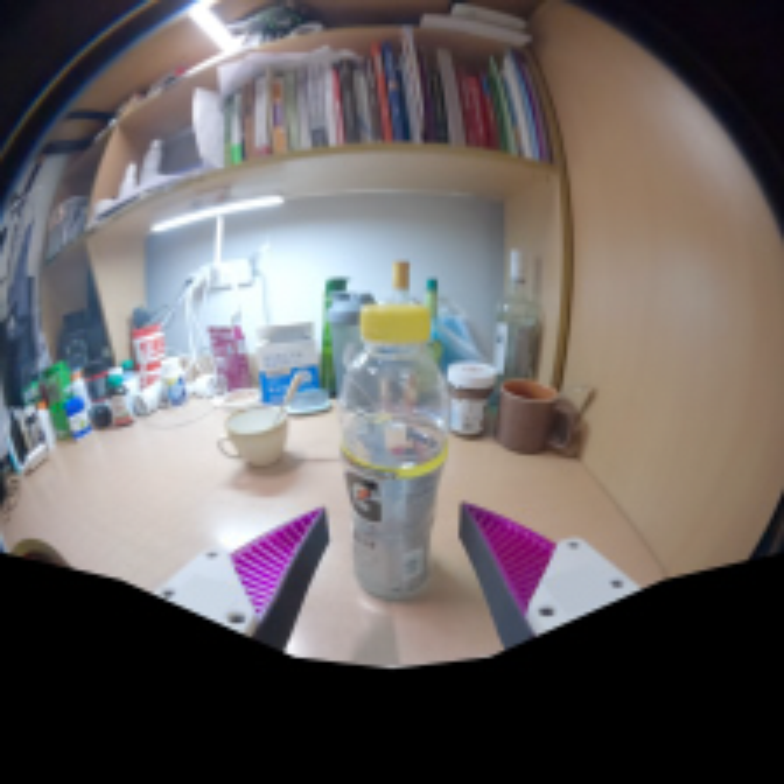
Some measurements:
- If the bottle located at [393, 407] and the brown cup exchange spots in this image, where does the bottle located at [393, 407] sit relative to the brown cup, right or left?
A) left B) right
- B
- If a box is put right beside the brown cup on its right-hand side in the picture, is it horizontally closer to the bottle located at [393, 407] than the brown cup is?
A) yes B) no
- B
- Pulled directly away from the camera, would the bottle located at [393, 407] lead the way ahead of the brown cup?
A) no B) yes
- A
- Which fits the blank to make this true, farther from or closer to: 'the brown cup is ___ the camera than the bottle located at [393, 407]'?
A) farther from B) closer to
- A
